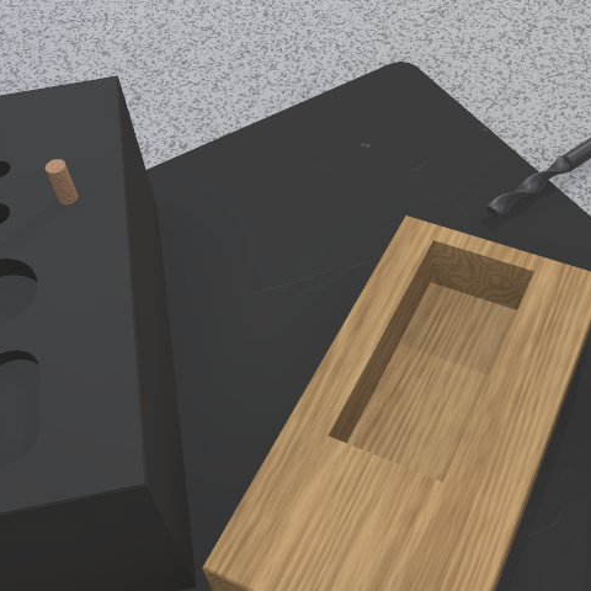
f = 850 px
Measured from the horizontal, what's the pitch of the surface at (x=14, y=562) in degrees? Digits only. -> 90
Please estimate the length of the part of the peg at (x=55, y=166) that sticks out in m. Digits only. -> 0.013
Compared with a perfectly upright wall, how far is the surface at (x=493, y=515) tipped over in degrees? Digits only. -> 90
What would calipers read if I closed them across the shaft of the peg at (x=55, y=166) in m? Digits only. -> 0.006
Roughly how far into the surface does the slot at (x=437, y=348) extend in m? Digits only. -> 0.022
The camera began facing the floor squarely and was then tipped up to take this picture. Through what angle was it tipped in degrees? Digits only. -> 39
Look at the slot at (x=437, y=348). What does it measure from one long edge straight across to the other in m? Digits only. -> 0.034
